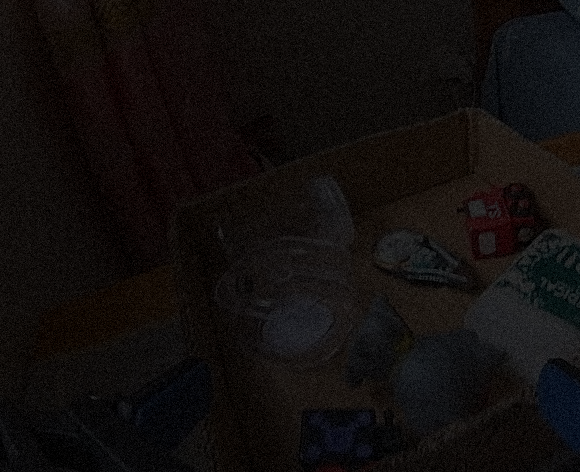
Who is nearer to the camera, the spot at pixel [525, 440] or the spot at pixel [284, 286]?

The spot at pixel [525, 440]

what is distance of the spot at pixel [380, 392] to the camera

About 10.7 in

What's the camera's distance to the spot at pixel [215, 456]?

About 7.6 in

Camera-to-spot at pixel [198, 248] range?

About 15.3 in

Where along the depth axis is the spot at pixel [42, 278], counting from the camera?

About 18.9 in

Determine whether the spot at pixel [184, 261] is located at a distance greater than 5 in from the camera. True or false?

True

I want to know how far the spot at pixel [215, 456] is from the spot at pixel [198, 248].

About 8.4 in

